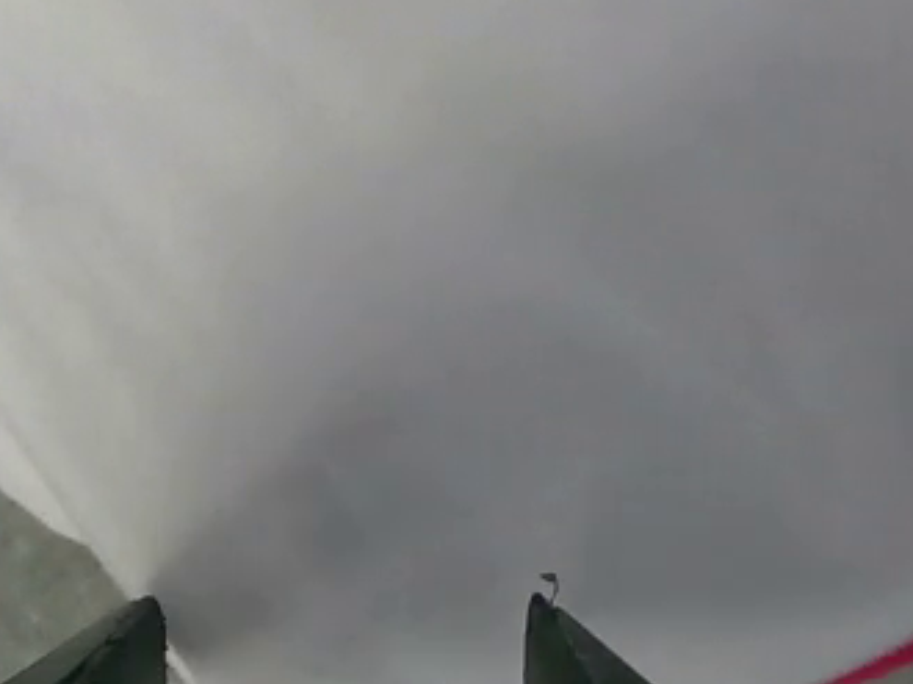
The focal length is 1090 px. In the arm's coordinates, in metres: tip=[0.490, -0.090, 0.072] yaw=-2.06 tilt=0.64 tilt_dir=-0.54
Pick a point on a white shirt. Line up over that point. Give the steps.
White shirt: at (576, 225)
Where the gripper would land: (341, 545)
Gap right in the picture: about 0.038 m
Gap up in the picture: about 0.055 m
Picture right, in the arm's axes = (cos(yaw), sin(yaw)) = (cos(-2.06), sin(-2.06)) = (-0.470, -0.883)
Picture up, in the arm's axes = (-sin(yaw), cos(yaw)) = (0.883, -0.470)
Move = gap right * picture right + gap up * picture up = 0.038 * (-0.470, -0.883) + 0.055 * (0.883, -0.470) = (0.031, -0.059) m
Goal = tip + move = (0.490, -0.090) + (0.031, -0.059) = (0.521, -0.149) m
Length of the move = sqrt(0.031^2 + (-0.059)^2) = 0.067 m
Lined up already (within 0.02 m)? 0.067 >= 0.02, so no
